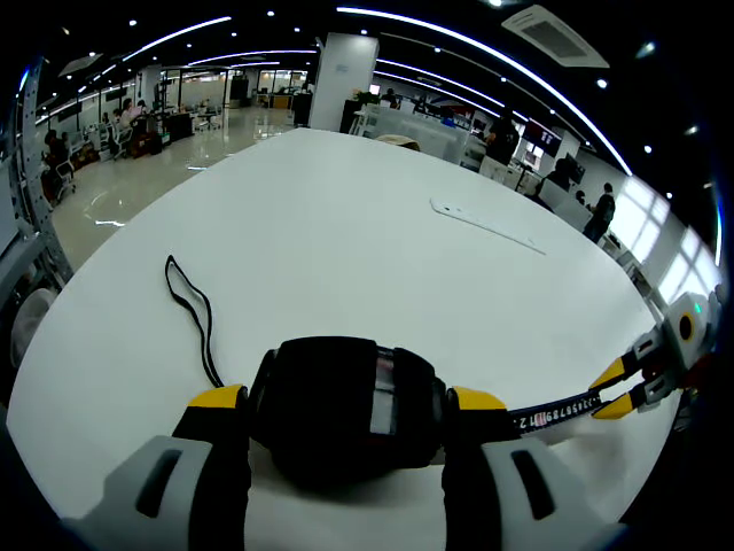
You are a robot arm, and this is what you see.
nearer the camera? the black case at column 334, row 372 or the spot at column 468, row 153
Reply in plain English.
The closer one is the black case at column 334, row 372.
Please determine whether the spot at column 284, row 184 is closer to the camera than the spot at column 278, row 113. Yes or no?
yes
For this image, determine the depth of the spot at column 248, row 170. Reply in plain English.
The spot at column 248, row 170 sits about 38.9 cm away.
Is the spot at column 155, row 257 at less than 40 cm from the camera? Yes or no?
yes
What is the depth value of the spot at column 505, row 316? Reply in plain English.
That's 23.8 cm.
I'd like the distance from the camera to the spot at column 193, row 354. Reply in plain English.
13.9 cm or so.
